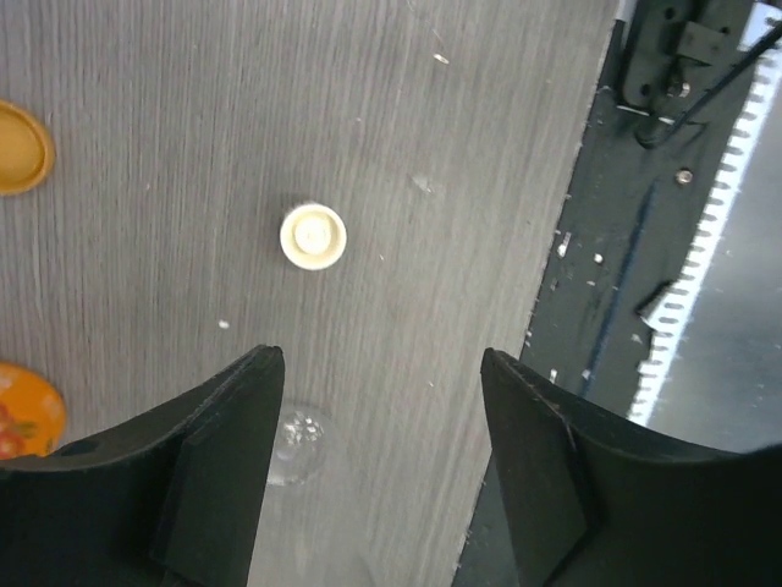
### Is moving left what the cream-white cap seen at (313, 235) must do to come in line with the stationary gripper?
No

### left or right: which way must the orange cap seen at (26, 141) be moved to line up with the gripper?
right

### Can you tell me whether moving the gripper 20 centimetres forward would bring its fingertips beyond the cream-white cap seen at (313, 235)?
Yes

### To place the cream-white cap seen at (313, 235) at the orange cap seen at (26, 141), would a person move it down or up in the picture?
up

